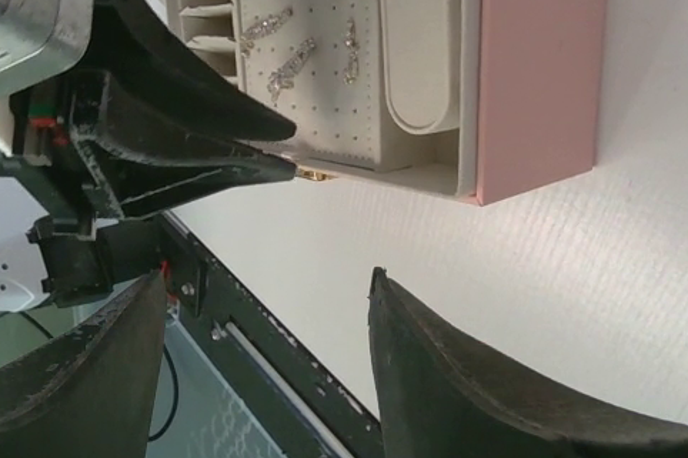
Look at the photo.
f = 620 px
What distance lies between the tiny earring @ (264, 29) and the tips of the gripper?
Answer: 19.6 cm in a straight line.
